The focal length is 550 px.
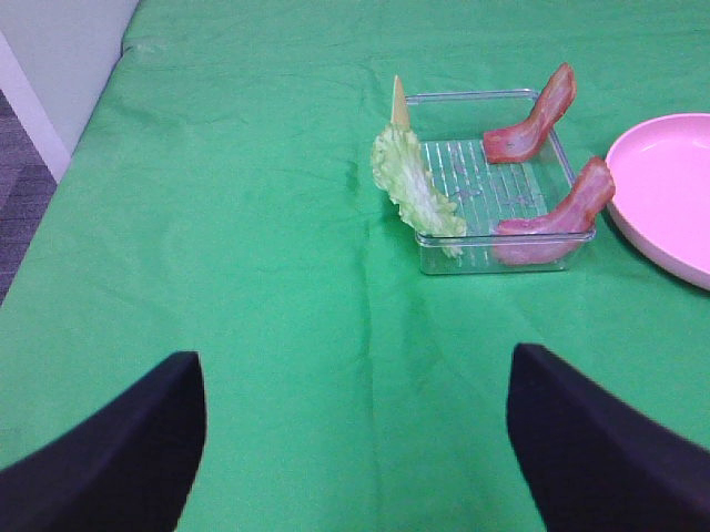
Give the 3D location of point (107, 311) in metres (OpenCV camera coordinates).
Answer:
(-0.193, 0.055, 0.434)

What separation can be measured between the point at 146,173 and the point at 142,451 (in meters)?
0.495

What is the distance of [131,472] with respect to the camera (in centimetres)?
8.5

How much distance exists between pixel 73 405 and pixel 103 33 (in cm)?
46.6

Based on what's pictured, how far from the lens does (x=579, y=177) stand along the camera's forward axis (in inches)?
16.66

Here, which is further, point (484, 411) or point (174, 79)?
point (174, 79)

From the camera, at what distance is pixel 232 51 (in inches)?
27.12

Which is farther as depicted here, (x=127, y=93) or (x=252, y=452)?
(x=127, y=93)

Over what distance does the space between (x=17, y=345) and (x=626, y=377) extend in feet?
1.459

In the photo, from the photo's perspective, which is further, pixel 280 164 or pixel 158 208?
pixel 280 164

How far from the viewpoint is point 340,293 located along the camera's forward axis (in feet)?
1.440

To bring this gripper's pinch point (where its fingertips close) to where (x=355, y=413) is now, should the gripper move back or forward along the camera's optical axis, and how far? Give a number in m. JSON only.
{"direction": "forward", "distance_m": 0.251}

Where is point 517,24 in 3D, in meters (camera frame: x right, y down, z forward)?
(0.212, -0.279, 0.708)

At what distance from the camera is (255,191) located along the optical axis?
1.709ft

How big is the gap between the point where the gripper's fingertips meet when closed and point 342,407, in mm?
267

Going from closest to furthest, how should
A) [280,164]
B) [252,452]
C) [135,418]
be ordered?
1. [135,418]
2. [252,452]
3. [280,164]

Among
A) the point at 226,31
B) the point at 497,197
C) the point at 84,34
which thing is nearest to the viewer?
the point at 497,197

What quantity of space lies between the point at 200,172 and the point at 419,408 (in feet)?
1.037

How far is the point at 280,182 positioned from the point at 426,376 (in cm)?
24.0

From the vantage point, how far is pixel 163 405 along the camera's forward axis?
97mm

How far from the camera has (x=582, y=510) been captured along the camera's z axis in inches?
3.49

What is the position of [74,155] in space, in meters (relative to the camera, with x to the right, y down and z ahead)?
(-0.283, -0.088, 0.563)

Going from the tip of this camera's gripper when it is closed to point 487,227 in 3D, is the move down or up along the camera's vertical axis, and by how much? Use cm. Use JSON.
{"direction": "up", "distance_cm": 4.4}

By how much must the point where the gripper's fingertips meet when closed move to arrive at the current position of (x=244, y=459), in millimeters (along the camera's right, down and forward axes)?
(-69, 109, 234)

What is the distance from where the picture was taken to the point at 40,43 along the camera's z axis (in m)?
0.522

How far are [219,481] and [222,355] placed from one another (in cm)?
9.0

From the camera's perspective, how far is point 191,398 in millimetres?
110
